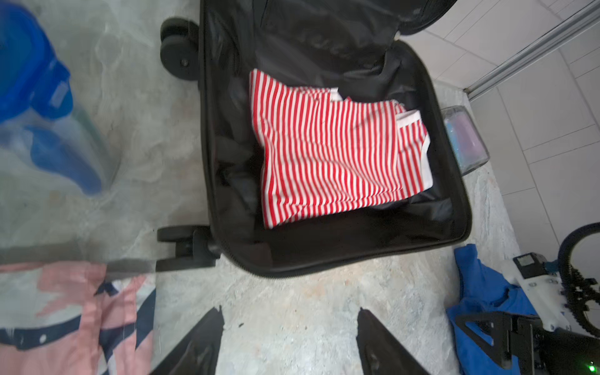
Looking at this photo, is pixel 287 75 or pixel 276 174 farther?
pixel 287 75

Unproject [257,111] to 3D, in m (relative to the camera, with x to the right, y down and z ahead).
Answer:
(-0.042, -0.105, 0.271)

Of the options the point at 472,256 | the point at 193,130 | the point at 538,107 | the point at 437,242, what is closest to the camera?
the point at 437,242

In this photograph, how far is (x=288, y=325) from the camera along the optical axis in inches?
10.68

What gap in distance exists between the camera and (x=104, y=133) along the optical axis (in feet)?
0.82

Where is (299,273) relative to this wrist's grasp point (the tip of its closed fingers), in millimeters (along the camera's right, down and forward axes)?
(8, 9, 84)

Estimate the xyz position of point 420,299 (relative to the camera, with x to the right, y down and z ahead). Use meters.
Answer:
(0.227, 0.164, 0.365)

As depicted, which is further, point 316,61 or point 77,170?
point 316,61

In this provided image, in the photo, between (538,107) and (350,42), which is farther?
(538,107)

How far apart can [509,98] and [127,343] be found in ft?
3.24

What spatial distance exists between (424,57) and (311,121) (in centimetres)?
47.0

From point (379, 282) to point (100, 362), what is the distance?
34.5 cm

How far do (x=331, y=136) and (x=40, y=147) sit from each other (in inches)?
11.83

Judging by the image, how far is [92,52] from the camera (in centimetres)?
27.0

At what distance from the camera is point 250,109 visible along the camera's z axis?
0.28m

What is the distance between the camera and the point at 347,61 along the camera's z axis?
0.37 m

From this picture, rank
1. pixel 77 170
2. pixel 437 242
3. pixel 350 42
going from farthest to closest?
pixel 350 42 > pixel 437 242 > pixel 77 170

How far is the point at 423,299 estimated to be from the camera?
0.37 m

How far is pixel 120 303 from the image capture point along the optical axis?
192 mm

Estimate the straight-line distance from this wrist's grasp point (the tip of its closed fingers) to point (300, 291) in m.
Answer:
0.21

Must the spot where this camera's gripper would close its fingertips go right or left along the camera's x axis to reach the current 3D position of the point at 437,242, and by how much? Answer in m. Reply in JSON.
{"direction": "right", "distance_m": 0.186}

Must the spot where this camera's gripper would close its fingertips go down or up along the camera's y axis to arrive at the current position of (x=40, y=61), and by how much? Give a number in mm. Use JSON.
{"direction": "up", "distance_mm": 125}

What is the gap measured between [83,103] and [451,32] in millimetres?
722

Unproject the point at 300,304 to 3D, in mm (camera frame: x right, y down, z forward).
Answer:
(13, 134, 284)

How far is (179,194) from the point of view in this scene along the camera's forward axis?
263 millimetres

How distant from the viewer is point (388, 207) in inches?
14.11

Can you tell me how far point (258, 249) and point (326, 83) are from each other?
31.1 cm
